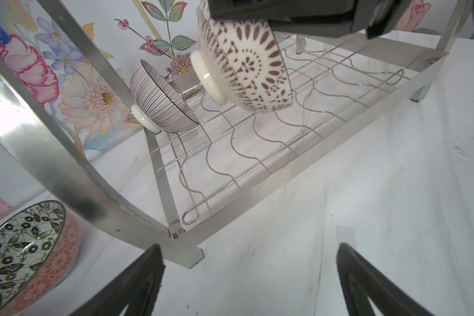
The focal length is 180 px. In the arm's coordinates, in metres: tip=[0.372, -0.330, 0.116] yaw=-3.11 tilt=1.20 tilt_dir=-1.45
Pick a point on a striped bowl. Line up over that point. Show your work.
Striped bowl: at (162, 103)
Going straight down, the gripper lands at: (272, 285)
Error right in the image ≈ -0.115 m
Error up in the image ≈ 0.172 m
Image right, in the arm's axes = (cos(yaw), sin(yaw)) = (cos(-3.11), sin(-3.11)) = (-1.000, -0.032)
Image up, in the arm's axes = (-sin(yaw), cos(yaw)) = (0.032, -1.000)
Move = error right * image right + error up * image up = -0.115 * (-1.000, -0.032) + 0.172 * (0.032, -1.000) = (0.121, -0.168) m
Target = tip + move = (0.372, -0.330) + (0.121, -0.168) = (0.493, -0.498) m
Distance to move = sqrt(0.121^2 + (-0.168)^2) = 0.207 m
Lined up to begin with (within 0.02 m)? 0.207 >= 0.02, so no
